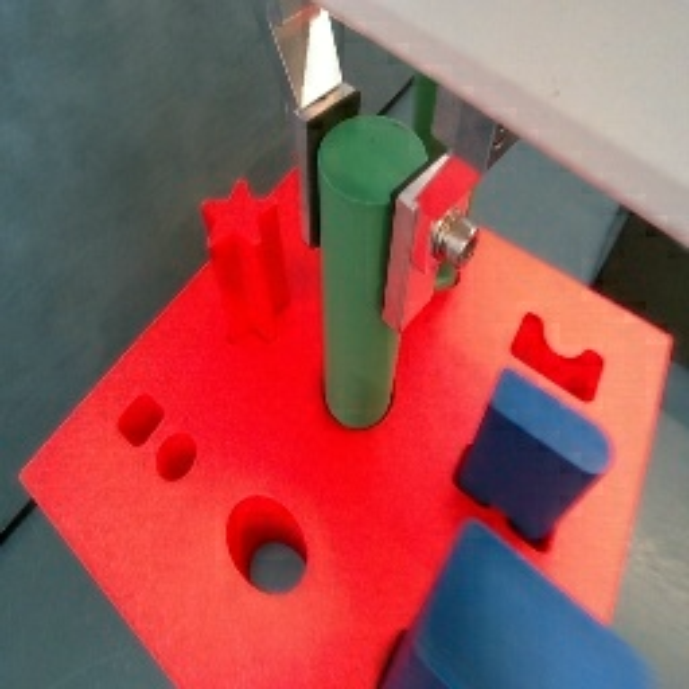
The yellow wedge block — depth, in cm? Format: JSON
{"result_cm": null}

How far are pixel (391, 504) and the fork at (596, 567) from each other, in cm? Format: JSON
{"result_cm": null}

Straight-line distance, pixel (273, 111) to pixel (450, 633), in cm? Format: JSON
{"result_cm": 31.4}

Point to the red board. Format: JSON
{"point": [189, 378]}

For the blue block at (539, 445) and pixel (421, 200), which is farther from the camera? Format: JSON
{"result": "blue block at (539, 445)"}

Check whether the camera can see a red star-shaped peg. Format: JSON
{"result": true}

